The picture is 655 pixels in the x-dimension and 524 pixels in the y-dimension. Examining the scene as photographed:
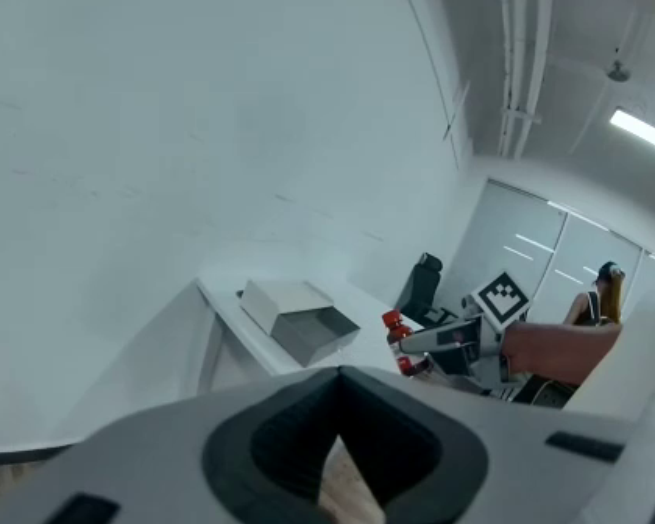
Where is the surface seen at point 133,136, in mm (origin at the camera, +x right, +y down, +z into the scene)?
(-387, -245, 356)

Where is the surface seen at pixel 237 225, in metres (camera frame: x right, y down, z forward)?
(-0.262, -0.106, 0.659)

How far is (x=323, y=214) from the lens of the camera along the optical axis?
926 mm

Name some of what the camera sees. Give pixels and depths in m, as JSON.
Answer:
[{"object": "bottle", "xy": [395, 322], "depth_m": 0.347}]

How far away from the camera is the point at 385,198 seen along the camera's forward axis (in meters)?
1.26

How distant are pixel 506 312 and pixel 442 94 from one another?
157.8 centimetres

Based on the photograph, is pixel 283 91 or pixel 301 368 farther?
pixel 283 91

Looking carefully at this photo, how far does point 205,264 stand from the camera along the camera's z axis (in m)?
0.63

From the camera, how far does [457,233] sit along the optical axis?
260.6 cm

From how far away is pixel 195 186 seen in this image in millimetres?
513

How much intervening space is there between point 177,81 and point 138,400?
3.037 ft

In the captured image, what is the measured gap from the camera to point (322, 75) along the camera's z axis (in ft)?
1.99

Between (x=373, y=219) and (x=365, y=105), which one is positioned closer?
(x=365, y=105)

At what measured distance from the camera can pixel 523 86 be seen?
1257 mm

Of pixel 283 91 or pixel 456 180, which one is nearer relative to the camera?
pixel 283 91

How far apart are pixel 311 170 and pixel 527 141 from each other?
3034mm

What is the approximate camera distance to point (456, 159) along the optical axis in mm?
1992

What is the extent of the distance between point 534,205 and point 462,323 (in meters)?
3.00
